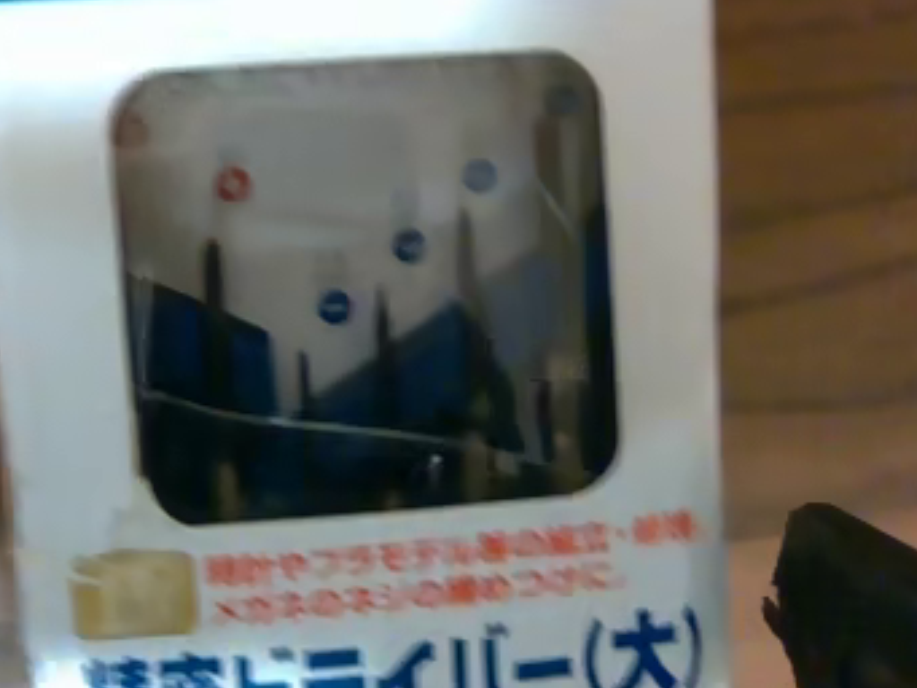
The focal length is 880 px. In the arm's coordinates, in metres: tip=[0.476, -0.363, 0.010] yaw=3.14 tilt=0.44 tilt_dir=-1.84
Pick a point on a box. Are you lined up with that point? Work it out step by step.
Box: pixel (337, 25)
Spot straight below the gripper: (348, 579)
Offset right in the image: about -0.002 m
Offset up in the image: about 0.057 m
Image right, in the arm's axes = (cos(yaw), sin(yaw)) = (cos(3.14), sin(3.14)) = (-1.000, 0.002)
Image up, in the arm's axes = (-sin(yaw), cos(yaw)) = (-0.002, -1.000)
Move = offset right * image right + offset up * image up = -0.002 * (-1.000, 0.002) + 0.057 * (-0.002, -1.000) = (0.002, -0.057) m
New position = tip + move = (0.476, -0.363) + (0.002, -0.057) = (0.478, -0.420) m
Length of the move = sqrt(0.002^2 + (-0.057)^2) = 0.057 m
Lined up (within 0.02 m)? 0.057 >= 0.02, so no
